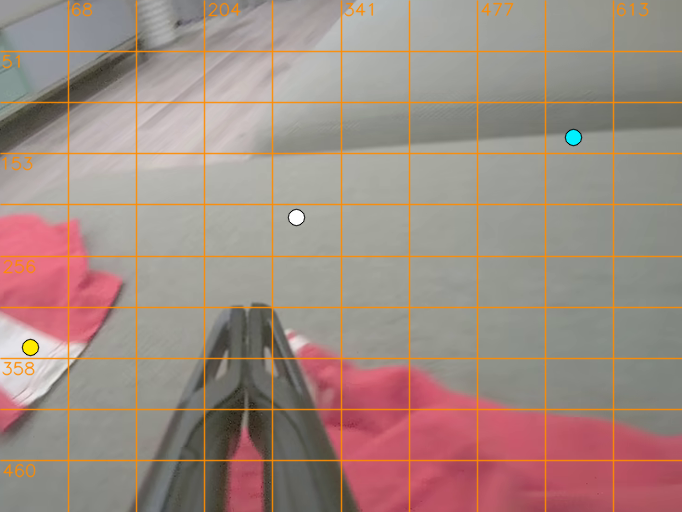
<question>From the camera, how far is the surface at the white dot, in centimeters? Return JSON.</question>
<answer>{"estimate_cm": 31}</answer>
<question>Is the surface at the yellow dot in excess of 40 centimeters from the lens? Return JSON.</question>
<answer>{"estimate": false}</answer>
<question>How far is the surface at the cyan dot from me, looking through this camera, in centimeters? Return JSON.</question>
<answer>{"estimate_cm": 35}</answer>
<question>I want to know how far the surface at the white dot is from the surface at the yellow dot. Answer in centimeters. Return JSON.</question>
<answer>{"estimate_cm": 19}</answer>
